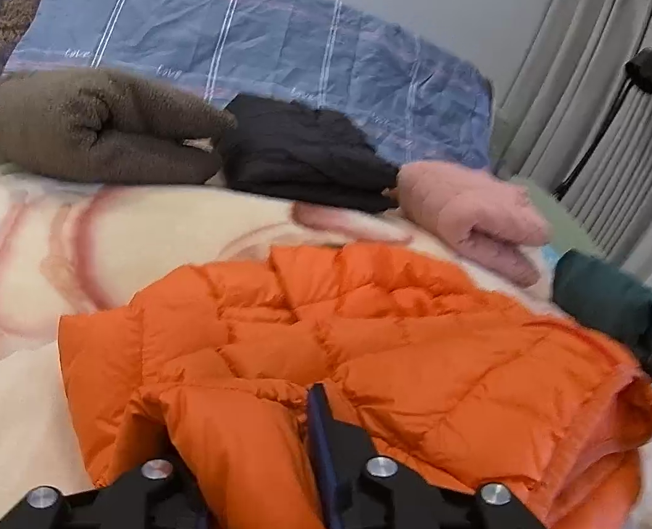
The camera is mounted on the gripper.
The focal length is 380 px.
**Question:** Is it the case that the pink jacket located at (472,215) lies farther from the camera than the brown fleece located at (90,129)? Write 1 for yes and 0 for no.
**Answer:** 1

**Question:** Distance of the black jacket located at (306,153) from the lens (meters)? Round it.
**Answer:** Around 0.50 meters.

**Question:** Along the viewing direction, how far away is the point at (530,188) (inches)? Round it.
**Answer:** Around 51 inches.

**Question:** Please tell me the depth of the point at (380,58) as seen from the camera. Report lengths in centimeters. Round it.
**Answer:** Around 109 centimeters.

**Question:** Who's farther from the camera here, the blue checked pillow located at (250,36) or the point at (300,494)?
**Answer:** The blue checked pillow located at (250,36).

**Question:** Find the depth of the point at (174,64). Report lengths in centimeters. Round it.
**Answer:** Around 85 centimeters.

